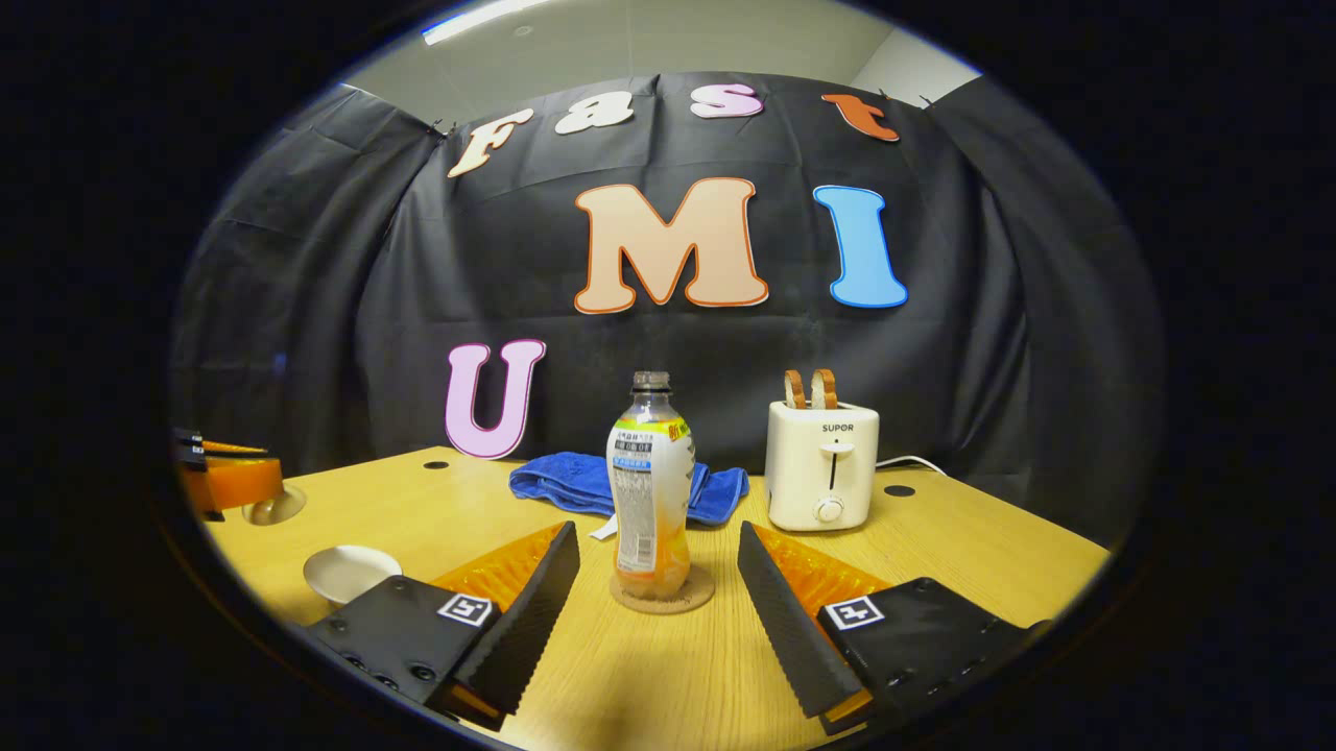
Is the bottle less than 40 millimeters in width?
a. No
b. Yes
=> a.
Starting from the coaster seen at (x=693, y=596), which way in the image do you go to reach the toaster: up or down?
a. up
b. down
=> a.
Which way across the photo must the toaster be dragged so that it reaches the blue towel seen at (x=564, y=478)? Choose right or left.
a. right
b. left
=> b.
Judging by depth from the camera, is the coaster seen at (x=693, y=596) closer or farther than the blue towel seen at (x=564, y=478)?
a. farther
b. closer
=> b.
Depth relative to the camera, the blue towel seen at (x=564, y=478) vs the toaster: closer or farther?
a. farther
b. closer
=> a.
